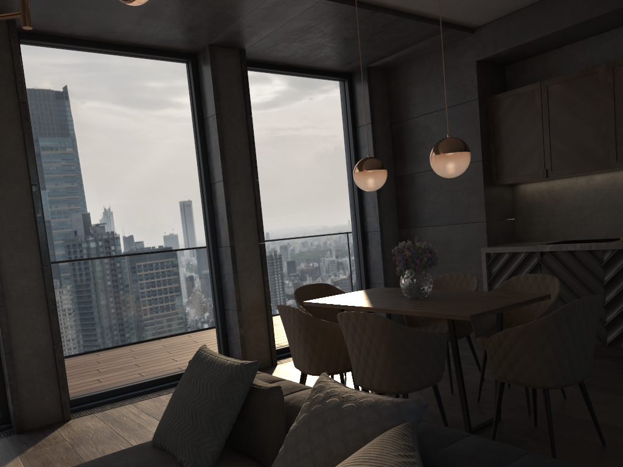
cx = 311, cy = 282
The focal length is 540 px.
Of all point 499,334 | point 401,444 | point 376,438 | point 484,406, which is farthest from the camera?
point 484,406

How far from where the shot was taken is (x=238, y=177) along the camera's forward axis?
197 inches

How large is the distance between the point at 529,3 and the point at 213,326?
4.05 m

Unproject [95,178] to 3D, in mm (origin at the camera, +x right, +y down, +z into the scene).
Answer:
(-1810, -876, 4510)

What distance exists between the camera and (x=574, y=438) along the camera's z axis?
117 inches

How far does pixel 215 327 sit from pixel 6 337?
1829 millimetres

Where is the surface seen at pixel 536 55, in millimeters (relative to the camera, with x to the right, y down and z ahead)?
(2176, -2199, 5200)

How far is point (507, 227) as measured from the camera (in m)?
5.55

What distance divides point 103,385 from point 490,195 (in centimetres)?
404

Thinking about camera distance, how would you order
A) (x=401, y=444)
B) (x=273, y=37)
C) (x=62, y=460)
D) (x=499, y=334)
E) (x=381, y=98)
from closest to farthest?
(x=401, y=444) → (x=499, y=334) → (x=62, y=460) → (x=273, y=37) → (x=381, y=98)

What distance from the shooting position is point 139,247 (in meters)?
4.74

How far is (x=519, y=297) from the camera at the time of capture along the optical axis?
3201 millimetres

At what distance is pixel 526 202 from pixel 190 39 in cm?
359

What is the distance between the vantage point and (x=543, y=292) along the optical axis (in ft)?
12.0

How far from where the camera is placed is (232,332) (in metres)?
5.13

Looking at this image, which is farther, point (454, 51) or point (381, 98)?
point (381, 98)

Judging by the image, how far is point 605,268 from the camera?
4399mm

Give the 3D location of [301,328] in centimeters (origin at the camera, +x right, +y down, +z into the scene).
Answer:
(-6, 27, 324)

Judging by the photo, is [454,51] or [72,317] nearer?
[72,317]

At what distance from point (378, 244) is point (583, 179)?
2.17 meters

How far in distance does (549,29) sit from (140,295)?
4.22m

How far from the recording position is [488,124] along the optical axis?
17.5 ft

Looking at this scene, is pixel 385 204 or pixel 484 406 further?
pixel 385 204
